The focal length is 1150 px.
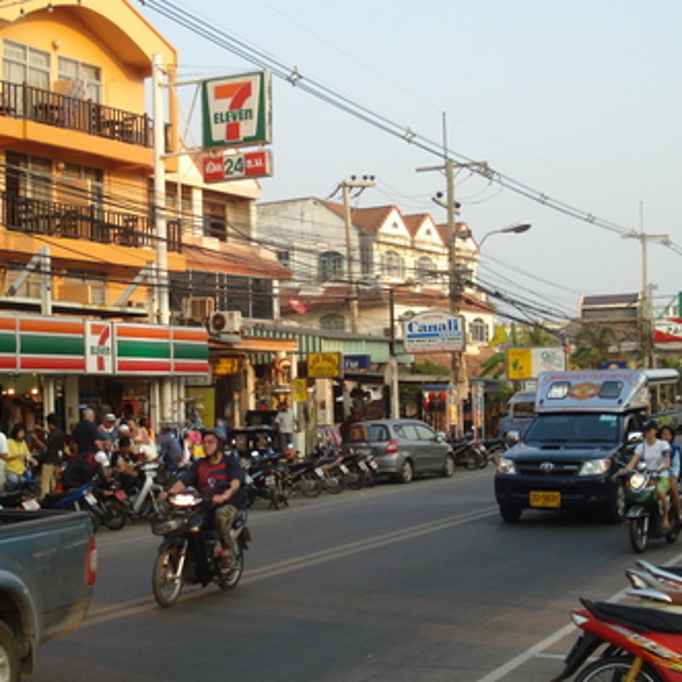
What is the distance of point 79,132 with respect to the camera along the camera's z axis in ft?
95.5

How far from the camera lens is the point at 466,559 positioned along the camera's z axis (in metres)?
14.2

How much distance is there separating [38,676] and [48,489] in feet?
46.8

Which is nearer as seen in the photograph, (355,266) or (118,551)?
(118,551)

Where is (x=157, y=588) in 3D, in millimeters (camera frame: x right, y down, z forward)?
(-1795, 2420, 11189)

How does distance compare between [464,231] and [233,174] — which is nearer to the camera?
[233,174]

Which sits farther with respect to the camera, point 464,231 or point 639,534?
point 464,231

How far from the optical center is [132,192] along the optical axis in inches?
1268

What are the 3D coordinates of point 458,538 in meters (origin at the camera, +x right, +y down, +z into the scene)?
(1.66, 2.79, 16.27)

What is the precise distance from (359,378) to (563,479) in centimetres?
2802

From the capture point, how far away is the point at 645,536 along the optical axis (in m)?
14.7

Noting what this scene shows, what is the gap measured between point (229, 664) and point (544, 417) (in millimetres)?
11312

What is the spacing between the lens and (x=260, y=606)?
11157 mm

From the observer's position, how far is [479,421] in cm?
4656

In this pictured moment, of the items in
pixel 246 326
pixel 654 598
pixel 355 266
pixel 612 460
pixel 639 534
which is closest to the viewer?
pixel 654 598

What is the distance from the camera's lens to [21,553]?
697 centimetres

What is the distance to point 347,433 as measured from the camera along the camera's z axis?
31437 millimetres

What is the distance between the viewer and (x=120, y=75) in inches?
1281

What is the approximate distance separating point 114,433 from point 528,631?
1466 cm

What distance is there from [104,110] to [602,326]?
43.4m

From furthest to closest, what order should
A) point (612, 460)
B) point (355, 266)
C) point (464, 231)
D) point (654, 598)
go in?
point (464, 231) > point (355, 266) > point (612, 460) > point (654, 598)

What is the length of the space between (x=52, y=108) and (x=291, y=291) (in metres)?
28.4

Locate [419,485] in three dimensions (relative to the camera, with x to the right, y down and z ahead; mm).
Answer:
(1997, 3685, 29450)
